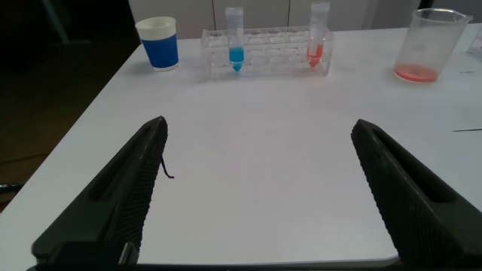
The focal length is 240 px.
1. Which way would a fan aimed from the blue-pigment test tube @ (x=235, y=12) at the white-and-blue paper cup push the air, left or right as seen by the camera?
left
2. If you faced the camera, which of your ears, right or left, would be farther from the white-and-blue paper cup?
left
